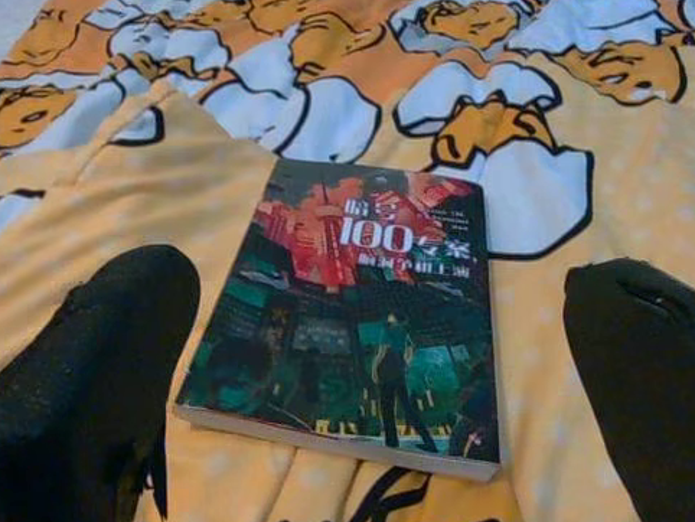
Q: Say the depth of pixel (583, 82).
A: approx. 0.47 m
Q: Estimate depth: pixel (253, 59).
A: approx. 0.58 m
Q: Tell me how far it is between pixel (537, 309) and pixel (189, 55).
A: approx. 0.48 m
